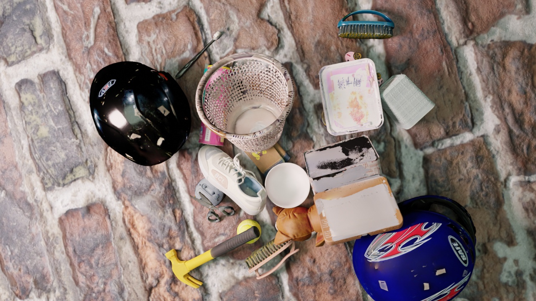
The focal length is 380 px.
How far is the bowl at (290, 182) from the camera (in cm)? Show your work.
Edge pixels: (264, 185), (310, 185)
Physical span across the line of sight ≈ 12.2 cm
Apparent span = 310 - 264 = 46 px
Distance = focal length · physical span / apparent span = 380 · 12.2 / 46 = 100.8 cm
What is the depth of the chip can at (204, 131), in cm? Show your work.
Edge pixels: (212, 64), (205, 144)
Physical span across the line of sight ≈ 21.8 cm
Apparent span = √((212 - 205)² + (144 - 64)²) = 80 px
Distance = focal length · physical span / apparent span = 380 · 21.8 / 80 = 103.5 cm
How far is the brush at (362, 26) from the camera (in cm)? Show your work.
Edge pixels: (337, 23), (394, 24)
Physical span across the line of sight ≈ 14.6 cm
Apparent span = √((394 - 337)² + (24 - 23)²) = 57 px
Distance = focal length · physical span / apparent span = 380 · 14.6 / 57 = 97.3 cm
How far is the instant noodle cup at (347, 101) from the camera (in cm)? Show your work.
Edge pixels: (346, 61), (358, 132)
Physical span across the line of sight ≈ 17.8 cm
Apparent span = √((358 - 346)² + (132 - 61)²) = 72 px
Distance = focal length · physical span / apparent span = 380 · 17.8 / 72 = 93.9 cm
